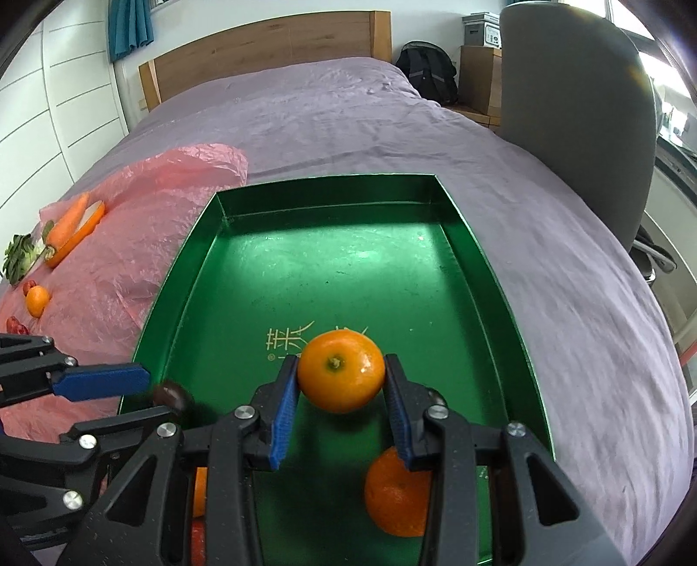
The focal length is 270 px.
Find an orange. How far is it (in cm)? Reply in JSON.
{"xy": [342, 364], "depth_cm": 9.6}
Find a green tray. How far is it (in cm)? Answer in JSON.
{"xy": [279, 264], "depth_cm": 20.3}
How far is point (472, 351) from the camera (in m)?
0.143
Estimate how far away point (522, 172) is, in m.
0.288
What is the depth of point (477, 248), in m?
0.160
